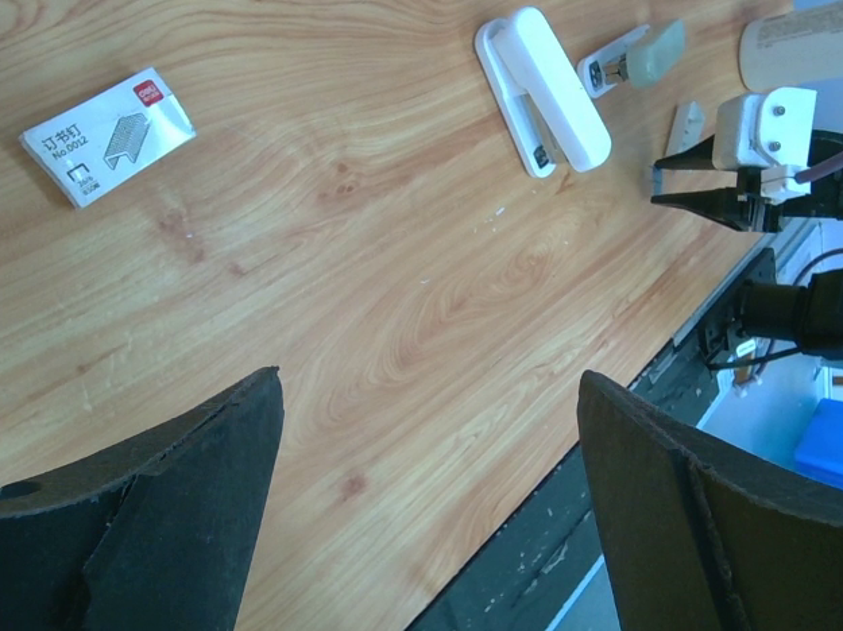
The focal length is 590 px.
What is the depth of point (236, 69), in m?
0.26
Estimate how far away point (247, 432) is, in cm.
11.9
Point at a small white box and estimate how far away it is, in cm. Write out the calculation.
Location: (107, 138)
Edge pixels: (49, 173), (171, 94)
Apparent size = √((171 - 49)² + (173 - 94)²) = 145 px
True size ≈ 5.4 cm
Depth = focal length · true size / apparent size = 590 · 5.4 / 145 = 22.0 cm
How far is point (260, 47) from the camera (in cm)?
27.0
